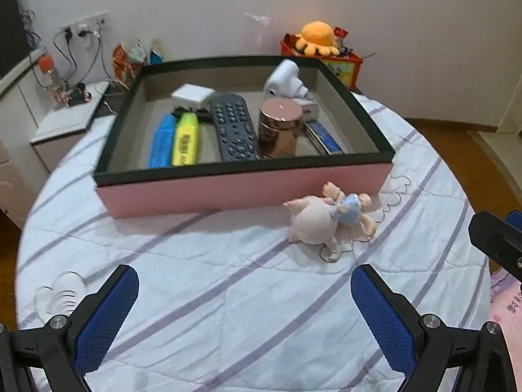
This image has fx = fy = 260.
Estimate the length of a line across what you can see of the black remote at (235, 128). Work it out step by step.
Real span: about 4.3 cm
Opposite edges: (216, 133), (252, 124)
Span in pixels = sqrt((252 - 216)^2 + (133 - 124)^2) = 37 px
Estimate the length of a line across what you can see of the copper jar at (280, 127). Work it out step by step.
Real span: about 4.4 cm
Opposite edges: (258, 125), (299, 130)
Span in pixels = sqrt((299 - 258)^2 + (130 - 125)^2) = 41 px
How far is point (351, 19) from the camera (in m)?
0.975
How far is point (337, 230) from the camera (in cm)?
22.9
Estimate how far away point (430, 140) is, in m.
1.516
